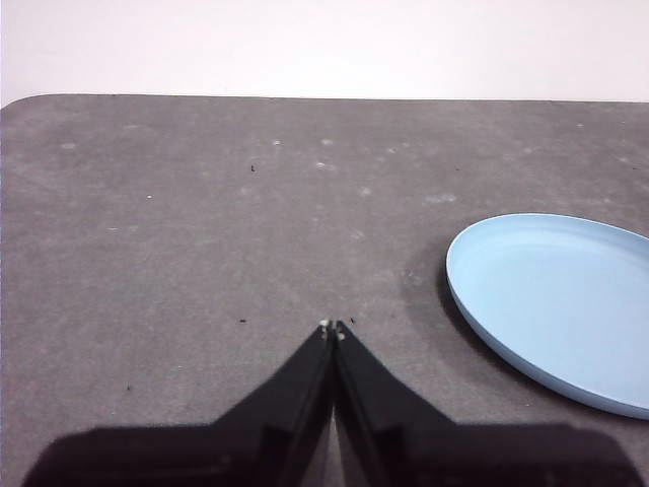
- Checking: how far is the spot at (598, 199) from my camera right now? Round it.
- about 48 cm
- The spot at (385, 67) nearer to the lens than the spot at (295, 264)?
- no
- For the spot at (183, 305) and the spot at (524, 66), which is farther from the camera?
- the spot at (524, 66)
